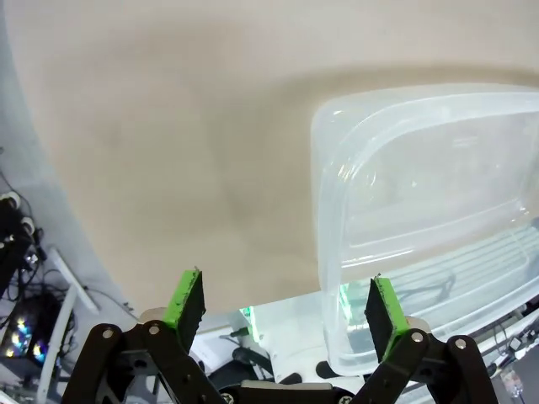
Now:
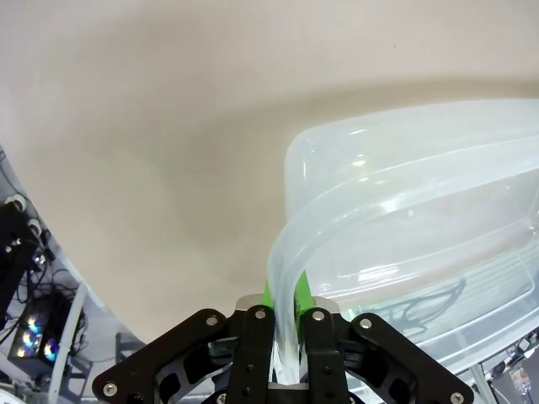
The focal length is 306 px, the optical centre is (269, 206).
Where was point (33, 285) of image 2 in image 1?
[23, 285]
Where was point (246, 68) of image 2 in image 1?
[260, 43]
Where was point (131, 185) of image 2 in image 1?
[150, 144]
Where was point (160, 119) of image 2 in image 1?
[183, 84]
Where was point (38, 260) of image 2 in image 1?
[29, 259]
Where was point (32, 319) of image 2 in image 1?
[21, 319]
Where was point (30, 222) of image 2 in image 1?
[24, 220]
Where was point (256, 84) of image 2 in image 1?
[268, 57]
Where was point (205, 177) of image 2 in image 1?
[218, 138]
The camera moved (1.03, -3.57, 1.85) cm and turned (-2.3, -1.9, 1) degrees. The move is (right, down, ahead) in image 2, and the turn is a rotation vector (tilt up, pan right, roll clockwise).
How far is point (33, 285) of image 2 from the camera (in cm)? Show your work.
Match in image 1: (23, 285)
Lens distortion: too large to triangulate
Estimated depth ≈ 136.3 cm
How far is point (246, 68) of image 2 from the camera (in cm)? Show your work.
Match in image 1: (260, 43)
Lens distortion: too large to triangulate
Estimated depth ≈ 14.8 cm
